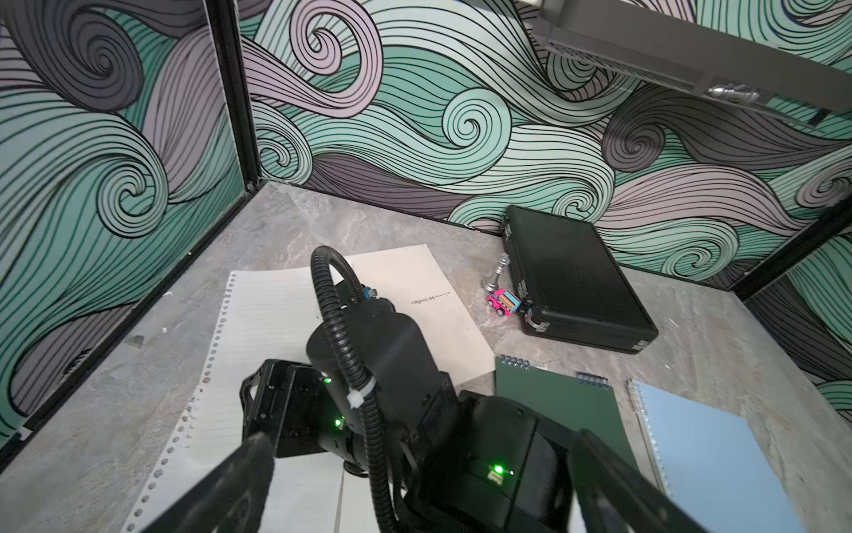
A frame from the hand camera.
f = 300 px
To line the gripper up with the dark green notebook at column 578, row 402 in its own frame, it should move 23 cm to the right and 26 cm down.
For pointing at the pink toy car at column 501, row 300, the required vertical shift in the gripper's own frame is down.
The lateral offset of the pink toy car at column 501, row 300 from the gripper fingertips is 14 cm to the right.
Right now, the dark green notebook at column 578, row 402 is 42 cm from the gripper tips.
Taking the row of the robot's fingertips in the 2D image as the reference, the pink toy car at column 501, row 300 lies above it.
